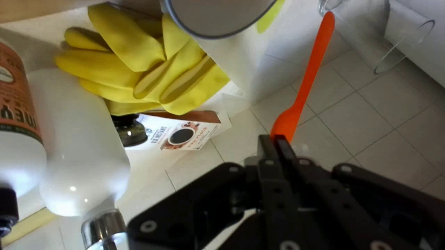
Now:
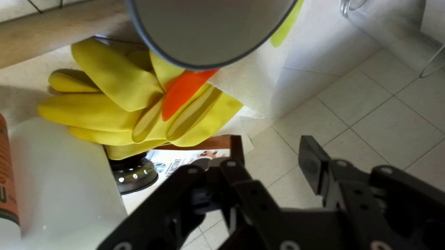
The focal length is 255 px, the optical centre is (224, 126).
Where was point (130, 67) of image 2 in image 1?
[139, 32]
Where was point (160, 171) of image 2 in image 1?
[147, 135]
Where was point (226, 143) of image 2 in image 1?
[208, 118]
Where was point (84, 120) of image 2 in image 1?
[94, 74]
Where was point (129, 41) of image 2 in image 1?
[136, 10]
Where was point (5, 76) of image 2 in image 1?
[27, 27]
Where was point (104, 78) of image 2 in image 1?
[115, 39]
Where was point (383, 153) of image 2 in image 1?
[342, 139]
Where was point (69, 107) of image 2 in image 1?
[82, 61]
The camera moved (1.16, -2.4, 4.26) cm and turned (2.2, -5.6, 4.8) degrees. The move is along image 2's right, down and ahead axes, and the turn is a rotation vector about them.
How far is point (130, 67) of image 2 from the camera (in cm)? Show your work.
In image 1: (139, 32)
Lens distortion: small
With the camera's turn undone = (139, 32) rotated by (-2.2, 5.6, -4.8) degrees = (160, 52)
Parallax in x = 160 - 130 = 30 px
Pixels from centre = 160 - 224 = -64 px
Depth = (focal length × move right - pixels from centre × move ahead) / parallax = (255 × 1.16 - (-64) × 4.26) / 30 = (295.8 - (-272.64)) / 30 = 568.44 / 30 = 18.9 cm
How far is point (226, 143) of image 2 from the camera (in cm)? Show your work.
In image 1: (208, 118)
Lens distortion: small
With the camera's turn undone = (208, 118) rotated by (-2.2, 5.6, -4.8) degrees = (233, 128)
Parallax in y = 128 - 143 = -15 px
Pixels from centre = 128 - 126 = 2 px
Depth = (focal length × move down - pixels from centre × move ahead) / parallax = (255 × (-2.4) - 2 × 4.26) / (-15) = (-612 - 8.52) / (-15) = -620.52 / (-15) = 41.4 cm
